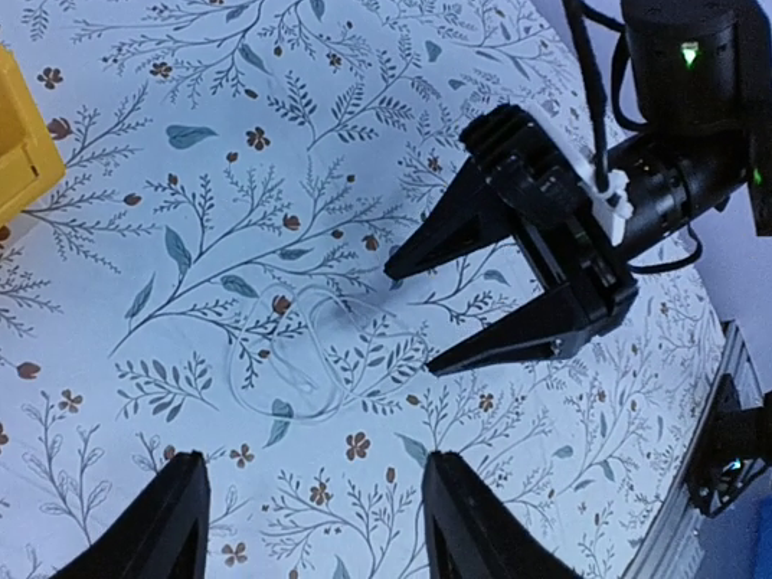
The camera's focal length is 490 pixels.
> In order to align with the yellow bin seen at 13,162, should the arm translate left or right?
Left
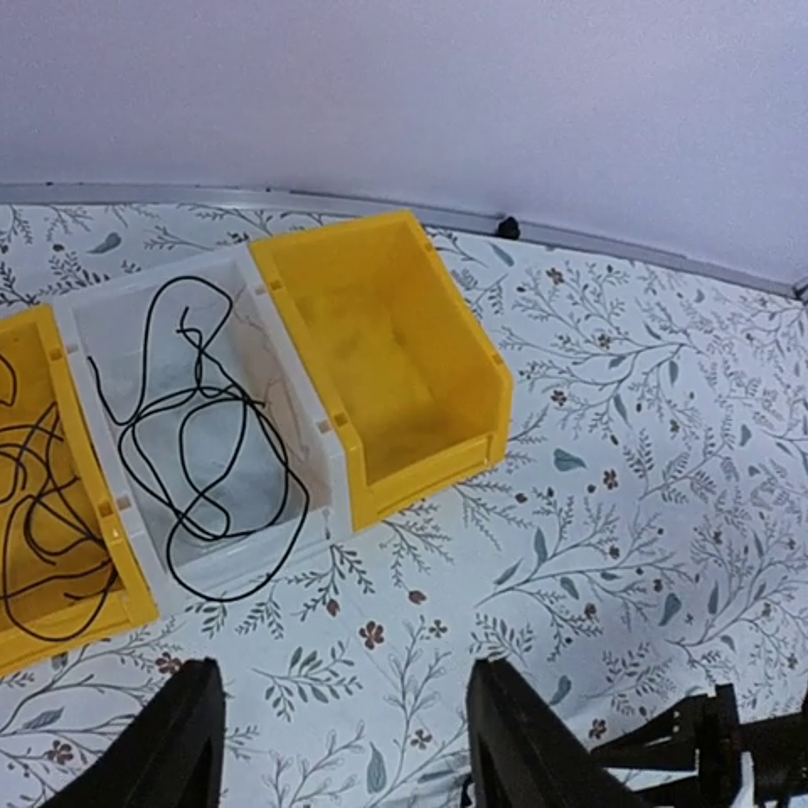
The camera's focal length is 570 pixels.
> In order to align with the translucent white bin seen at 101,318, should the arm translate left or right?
Left
